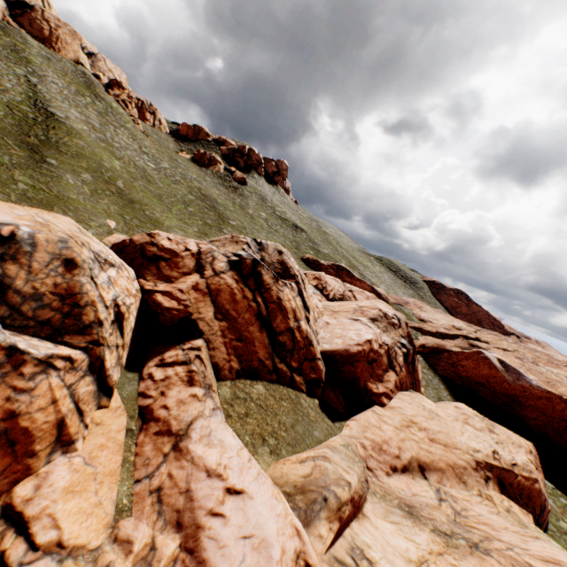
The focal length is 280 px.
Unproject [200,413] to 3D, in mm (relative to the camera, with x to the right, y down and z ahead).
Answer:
(-3940, 6173, 13484)

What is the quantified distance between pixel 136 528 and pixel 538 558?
1730cm

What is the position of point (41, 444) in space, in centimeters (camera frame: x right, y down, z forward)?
(-805, 534, 942)

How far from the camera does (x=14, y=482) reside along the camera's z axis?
348 inches

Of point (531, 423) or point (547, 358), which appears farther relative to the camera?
point (547, 358)

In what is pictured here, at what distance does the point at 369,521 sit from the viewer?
1352 centimetres

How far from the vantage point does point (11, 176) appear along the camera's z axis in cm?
2106

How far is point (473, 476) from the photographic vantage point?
63.7 ft

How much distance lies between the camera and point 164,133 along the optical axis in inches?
2468

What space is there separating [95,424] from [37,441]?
7.20ft

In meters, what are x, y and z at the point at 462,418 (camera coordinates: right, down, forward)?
(15.70, 11.82, 24.81)

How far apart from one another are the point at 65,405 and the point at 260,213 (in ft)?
156

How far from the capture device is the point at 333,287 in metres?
36.8

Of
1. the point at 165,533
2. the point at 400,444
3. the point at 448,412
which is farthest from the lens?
the point at 448,412

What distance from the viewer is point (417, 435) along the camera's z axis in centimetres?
2008

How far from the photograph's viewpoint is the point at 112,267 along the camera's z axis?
45.1 ft

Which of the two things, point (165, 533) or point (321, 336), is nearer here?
point (165, 533)

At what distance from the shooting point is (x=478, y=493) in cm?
1859

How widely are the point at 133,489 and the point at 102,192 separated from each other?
2583 centimetres

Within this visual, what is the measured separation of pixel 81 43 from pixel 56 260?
9690 centimetres

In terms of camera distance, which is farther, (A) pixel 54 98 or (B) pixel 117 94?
(B) pixel 117 94

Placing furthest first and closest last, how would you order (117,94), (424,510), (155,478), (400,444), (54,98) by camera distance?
(117,94) → (54,98) → (400,444) → (424,510) → (155,478)

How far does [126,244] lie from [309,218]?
62.3m
